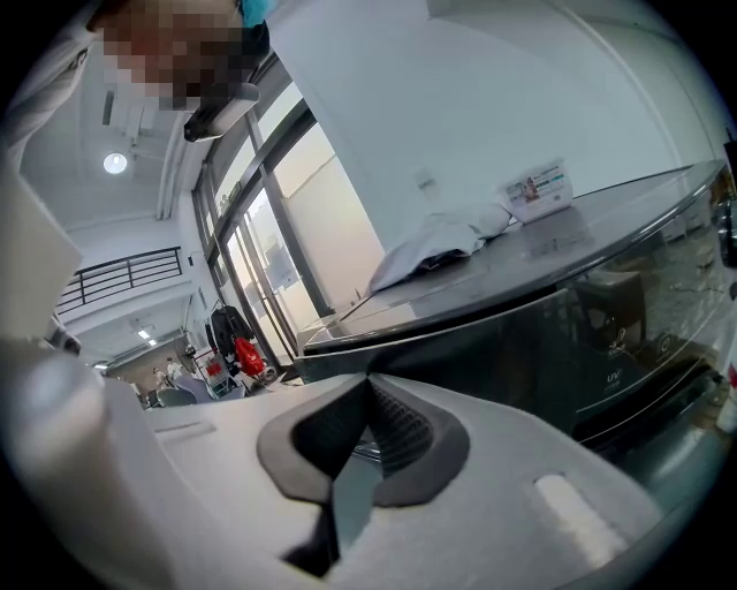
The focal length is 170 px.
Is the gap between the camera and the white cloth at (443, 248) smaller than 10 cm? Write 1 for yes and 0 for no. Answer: 0
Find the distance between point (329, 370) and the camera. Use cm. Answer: Depth: 12.7 cm.
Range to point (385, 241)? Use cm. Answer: Looks like 95.7 cm.
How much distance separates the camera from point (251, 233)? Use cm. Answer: Point (251, 233) sits about 199.2 cm away.
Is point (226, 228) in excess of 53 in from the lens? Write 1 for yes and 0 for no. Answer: 1
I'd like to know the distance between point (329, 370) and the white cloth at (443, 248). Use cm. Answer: Just about 21.1 cm.
